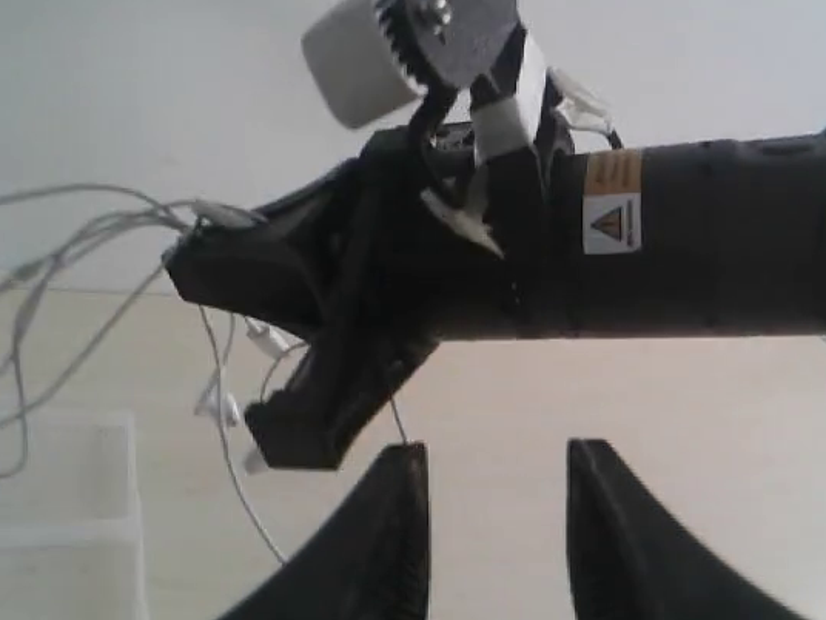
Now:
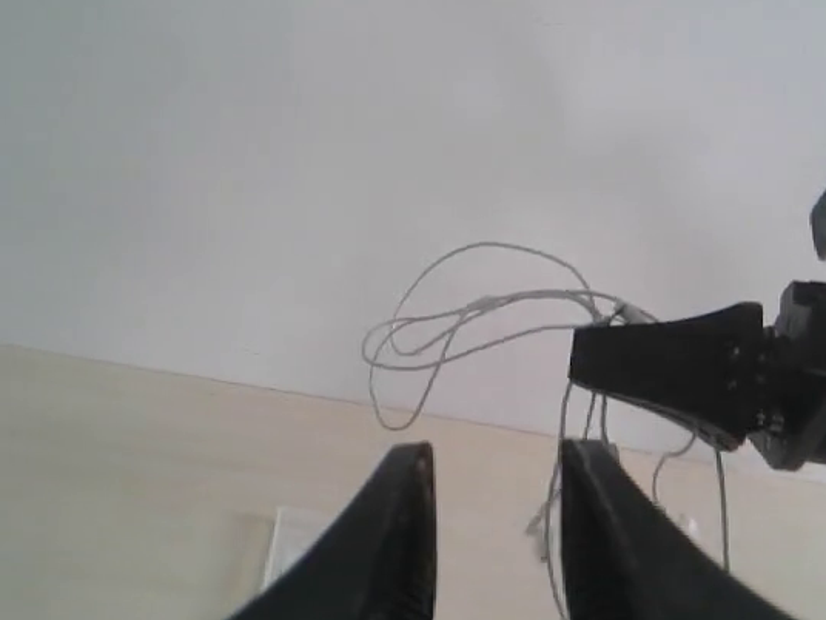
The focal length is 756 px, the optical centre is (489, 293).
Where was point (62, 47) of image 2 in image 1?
out of view
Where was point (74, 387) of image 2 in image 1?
out of view
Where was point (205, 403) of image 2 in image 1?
out of view
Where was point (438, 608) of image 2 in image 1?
[159, 489]
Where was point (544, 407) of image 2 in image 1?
hidden
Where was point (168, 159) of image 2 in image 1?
out of view
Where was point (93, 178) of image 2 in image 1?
out of view
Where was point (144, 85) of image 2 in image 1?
out of view
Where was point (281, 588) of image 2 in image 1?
on the gripper
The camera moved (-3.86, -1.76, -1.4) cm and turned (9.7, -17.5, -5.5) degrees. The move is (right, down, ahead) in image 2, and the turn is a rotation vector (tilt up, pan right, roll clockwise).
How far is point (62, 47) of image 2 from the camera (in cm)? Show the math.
In image 1: out of view, so can't triangulate
Depth ~ 51.4 cm
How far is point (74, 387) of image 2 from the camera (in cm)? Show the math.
In image 1: out of view, so can't triangulate
Depth ~ 61.2 cm
